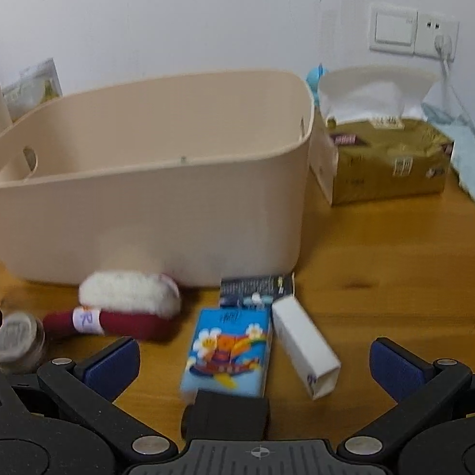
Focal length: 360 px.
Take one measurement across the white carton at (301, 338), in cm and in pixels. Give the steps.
Physical size ≈ 6.5 cm
Endpoints: (278, 299), (332, 390)
Size in the image = √((332 − 278)² + (390 − 299)²) = 106 px
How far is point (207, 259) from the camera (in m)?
0.24
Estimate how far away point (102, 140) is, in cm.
37.5
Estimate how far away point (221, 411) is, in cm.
17.3
